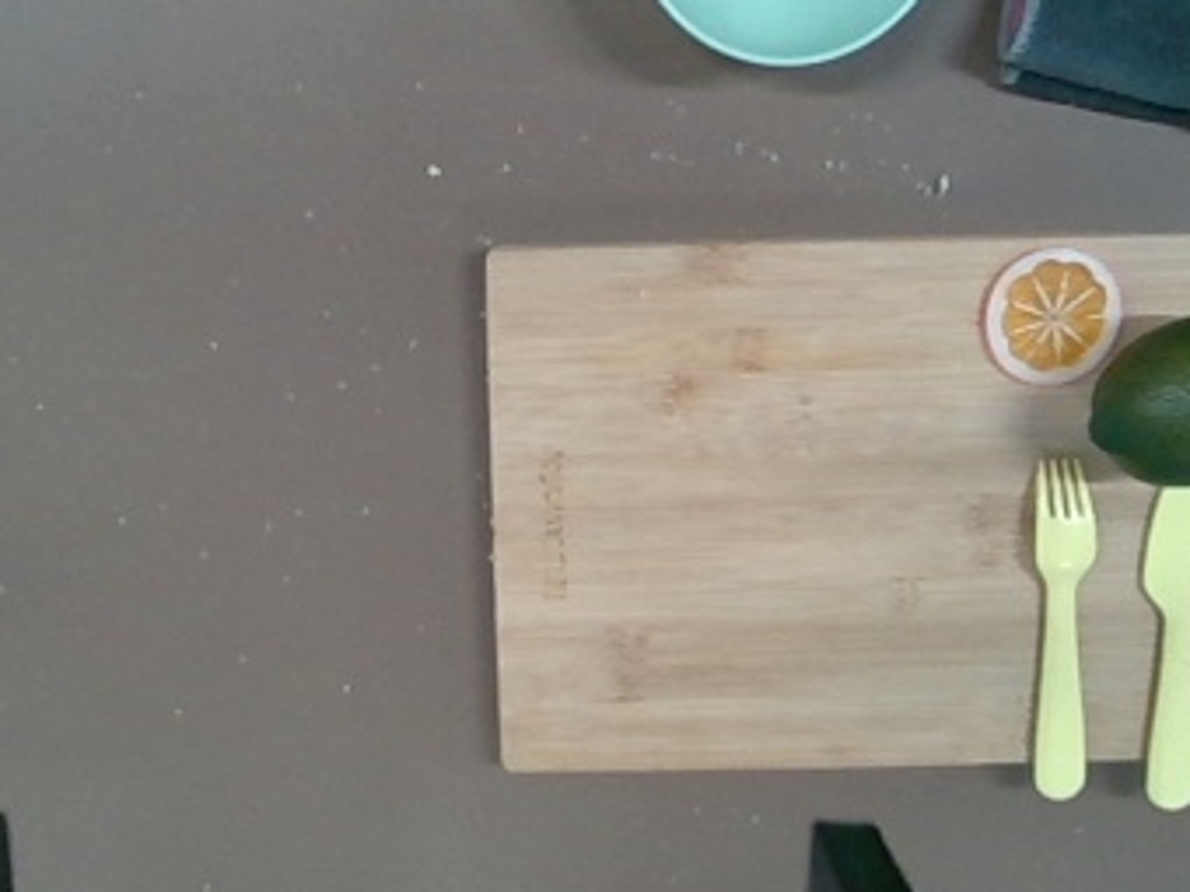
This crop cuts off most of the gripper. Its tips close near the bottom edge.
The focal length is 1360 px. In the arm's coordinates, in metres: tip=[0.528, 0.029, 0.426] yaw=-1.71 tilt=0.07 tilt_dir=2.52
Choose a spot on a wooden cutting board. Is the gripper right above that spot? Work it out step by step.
Wooden cutting board: at (764, 452)
Going straight down, the gripper lands at: (509, 328)
Gap right in the image ≈ 0.108 m
Gap up in the image ≈ -0.055 m
Image right, in the arm's axes = (cos(yaw), sin(yaw)) = (cos(-1.71), sin(-1.71)) = (-0.139, -0.990)
Image up, in the arm's axes = (-sin(yaw), cos(yaw)) = (0.990, -0.139)
Move = gap right · image right + gap up · image up = 0.108 · (-0.139, -0.990) + (-0.055) · (0.990, -0.139) = (-0.069, -0.099) m
Target = tip + move = (0.528, 0.029) + (-0.069, -0.099) = (0.459, -0.070) m
Distance to move = √((-0.069)² + (-0.099)²) = 0.121 m
Lined up (within 0.02 m)? 0.121 ≥ 0.02, so no
